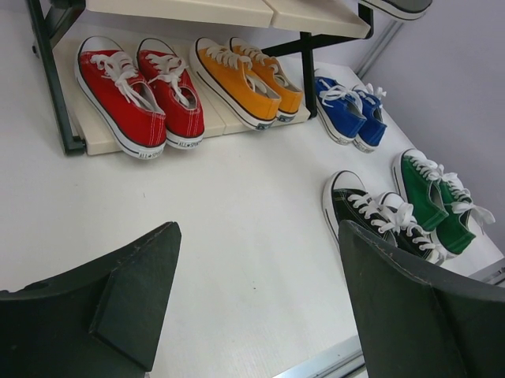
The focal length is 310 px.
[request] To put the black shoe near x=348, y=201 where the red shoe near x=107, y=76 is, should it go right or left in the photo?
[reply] Left
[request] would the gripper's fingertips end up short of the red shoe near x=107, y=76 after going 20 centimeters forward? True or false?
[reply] True
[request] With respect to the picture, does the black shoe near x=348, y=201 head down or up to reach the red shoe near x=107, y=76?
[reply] Up
